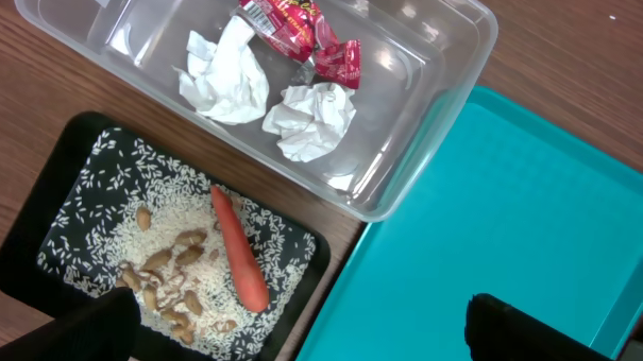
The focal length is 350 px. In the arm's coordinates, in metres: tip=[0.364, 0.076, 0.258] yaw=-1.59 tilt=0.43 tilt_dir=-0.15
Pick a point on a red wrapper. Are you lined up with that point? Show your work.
Red wrapper: at (283, 14)
Where the gripper would land: (288, 210)
Gap right in the image ≈ -0.007 m
Gap up in the image ≈ 0.184 m
Image right, in the arm's axes = (cos(yaw), sin(yaw)) = (cos(-1.59), sin(-1.59)) = (-0.019, -1.000)
Image up, in the arm's axes = (-sin(yaw), cos(yaw)) = (1.000, -0.019)
Move = gap right × image right + gap up × image up = -0.007 × (-0.019, -1.000) + 0.184 × (1.000, -0.019) = (0.184, 0.004) m
Target = tip + move = (0.364, 0.076) + (0.184, 0.004) = (0.548, 0.080) m
Length of the move = √(0.184² + 0.004²) = 0.184 m
Lined up (within 0.02 m)? 0.184 ≥ 0.02, so no
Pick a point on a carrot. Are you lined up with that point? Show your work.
Carrot: at (250, 280)
Where the gripper would land: (288, 210)
Gap right in the image ≈ -0.036 m
Gap up in the image ≈ -0.065 m
Image right, in the arm's axes = (cos(yaw), sin(yaw)) = (cos(-1.59), sin(-1.59)) = (-0.019, -1.000)
Image up, in the arm's axes = (-sin(yaw), cos(yaw)) = (1.000, -0.019)
Move = gap right × image right + gap up × image up = -0.036 × (-0.019, -1.000) + (-0.065) × (1.000, -0.019) = (-0.064, 0.037) m
Target = tip + move = (0.364, 0.076) + (-0.064, 0.037) = (0.300, 0.113) m
Length of the move = √((-0.064)² + 0.037²) = 0.074 m
Lined up (within 0.02 m)? 0.074 ≥ 0.02, so no
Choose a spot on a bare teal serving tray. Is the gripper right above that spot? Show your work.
Bare teal serving tray: at (513, 226)
Where the gripper would land: (288, 210)
Gap right in the image ≈ 0.241 m
Gap up in the image ≈ -0.017 m
Image right, in the arm's axes = (cos(yaw), sin(yaw)) = (cos(-1.59), sin(-1.59)) = (-0.019, -1.000)
Image up, in the arm's axes = (-sin(yaw), cos(yaw)) = (1.000, -0.019)
Move = gap right × image right + gap up × image up = 0.241 × (-0.019, -1.000) + (-0.017) × (1.000, -0.019) = (-0.022, -0.241) m
Target = tip + move = (0.364, 0.076) + (-0.022, -0.241) = (0.342, -0.165) m
Length of the move = √((-0.022)² + (-0.241)²) = 0.242 m
Lined up (within 0.02 m)? 0.242 ≥ 0.02, so no
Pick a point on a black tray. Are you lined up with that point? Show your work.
Black tray: at (34, 288)
Where the gripper would land: (288, 210)
Gap right in the image ≈ -0.255 m
Gap up in the image ≈ -0.080 m
Image right, in the arm's axes = (cos(yaw), sin(yaw)) = (cos(-1.59), sin(-1.59)) = (-0.019, -1.000)
Image up, in the arm's axes = (-sin(yaw), cos(yaw)) = (1.000, -0.019)
Move = gap right × image right + gap up × image up = -0.255 × (-0.019, -1.000) + (-0.080) × (1.000, -0.019) = (-0.075, 0.257) m
Target = tip + move = (0.364, 0.076) + (-0.075, 0.257) = (0.289, 0.333) m
Length of the move = √((-0.075)² + 0.257²) = 0.268 m
Lined up (within 0.02 m)? 0.268 ≥ 0.02, so no
